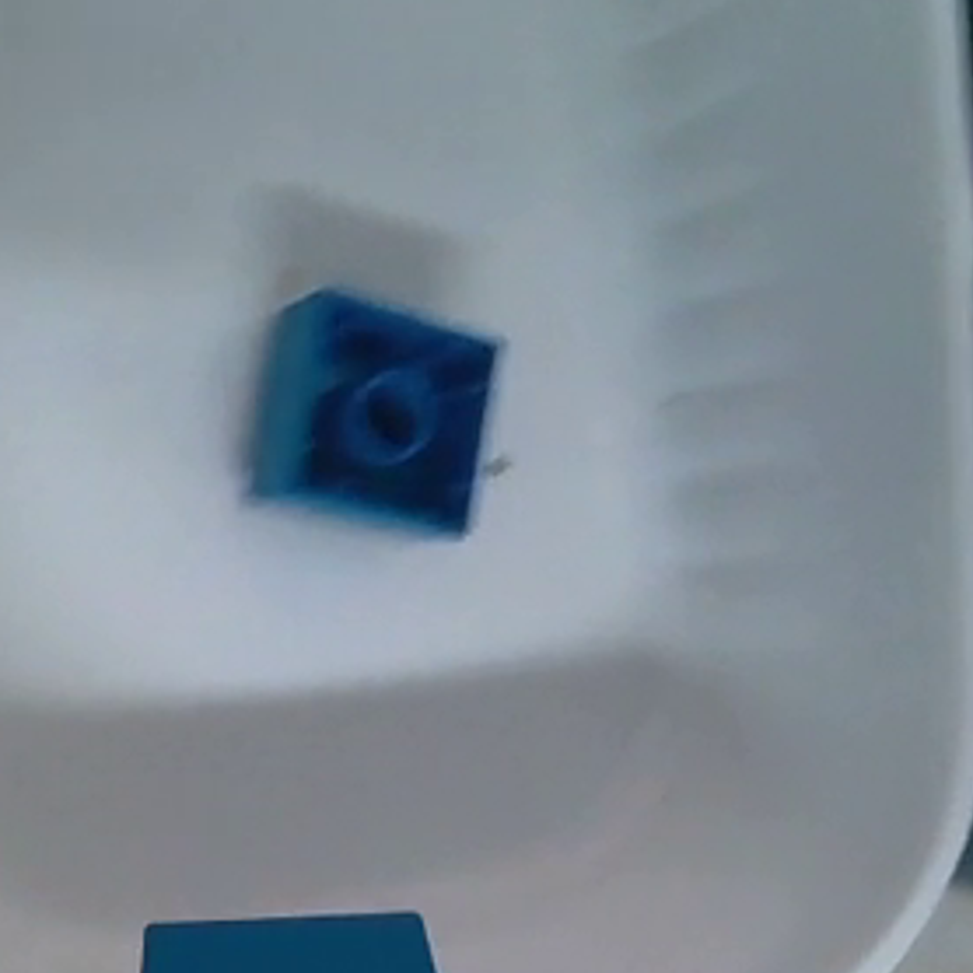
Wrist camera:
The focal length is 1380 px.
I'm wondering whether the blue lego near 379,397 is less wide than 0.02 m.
No
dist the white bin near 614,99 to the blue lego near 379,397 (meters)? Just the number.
0.081
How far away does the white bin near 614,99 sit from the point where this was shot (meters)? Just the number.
0.244
